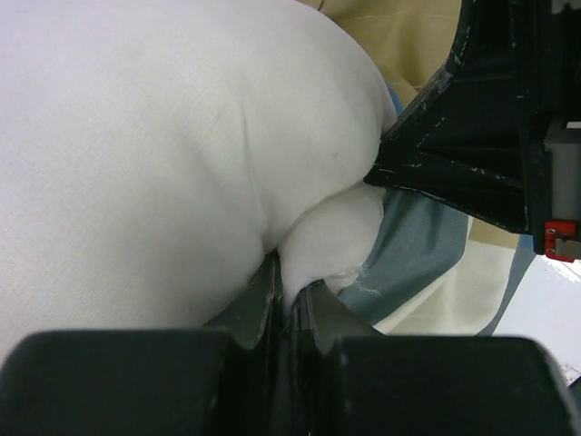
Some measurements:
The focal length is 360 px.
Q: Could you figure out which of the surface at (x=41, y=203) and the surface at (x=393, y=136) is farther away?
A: surface at (x=393, y=136)
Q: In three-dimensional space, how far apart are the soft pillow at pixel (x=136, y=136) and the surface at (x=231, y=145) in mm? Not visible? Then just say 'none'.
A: 26
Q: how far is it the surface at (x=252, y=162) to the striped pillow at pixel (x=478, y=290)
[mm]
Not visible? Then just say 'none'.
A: none
